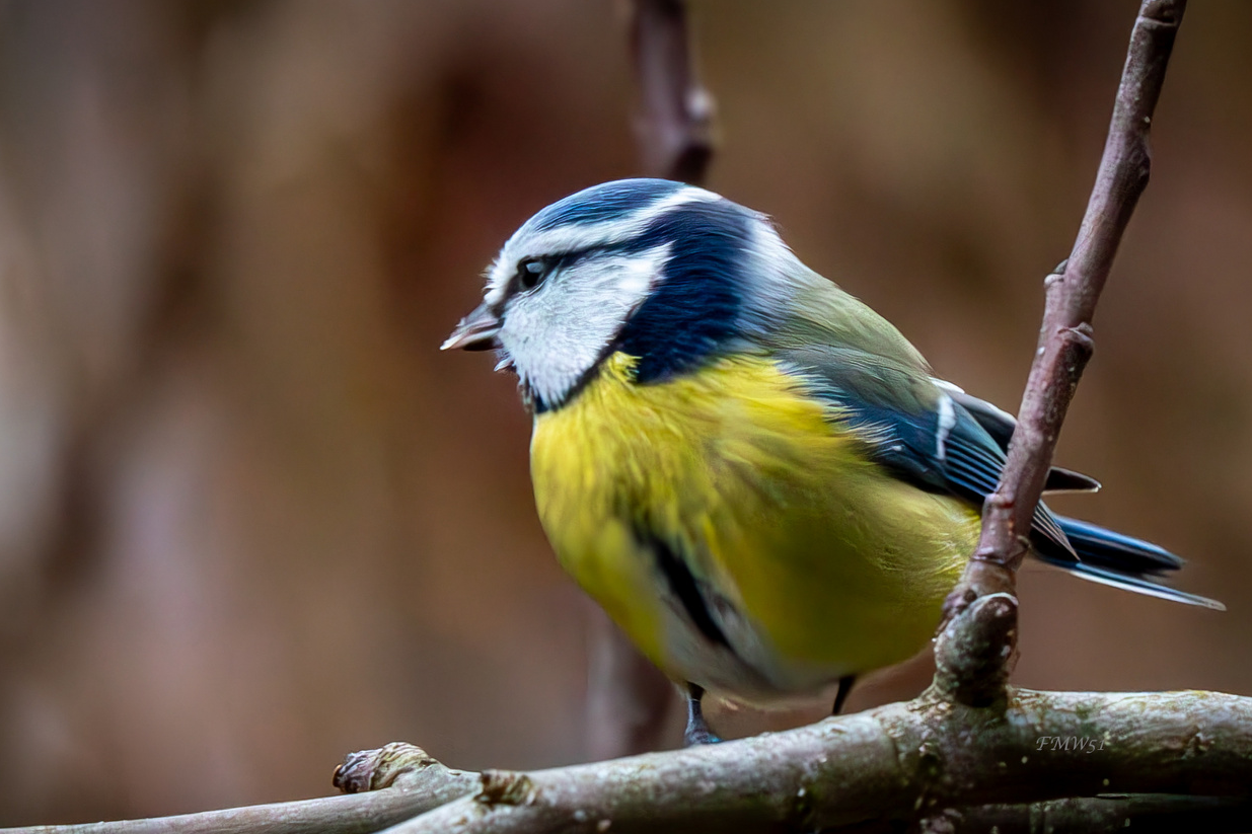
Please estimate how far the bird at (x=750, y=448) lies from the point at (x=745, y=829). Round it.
2 inches
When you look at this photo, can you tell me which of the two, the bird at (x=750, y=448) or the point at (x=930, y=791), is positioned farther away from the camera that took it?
the bird at (x=750, y=448)
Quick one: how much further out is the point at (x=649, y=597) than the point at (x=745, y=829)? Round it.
2 inches
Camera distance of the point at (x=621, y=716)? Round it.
12 inches
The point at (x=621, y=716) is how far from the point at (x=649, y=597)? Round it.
4 inches
